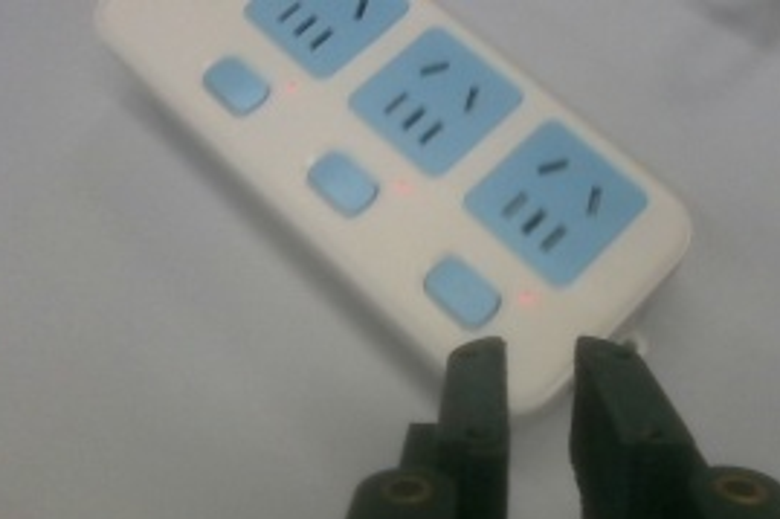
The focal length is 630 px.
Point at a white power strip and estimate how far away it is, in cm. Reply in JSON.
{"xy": [500, 230], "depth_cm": 15.4}
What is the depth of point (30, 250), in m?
0.19
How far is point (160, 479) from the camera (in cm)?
17.0
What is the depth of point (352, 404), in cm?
17.5
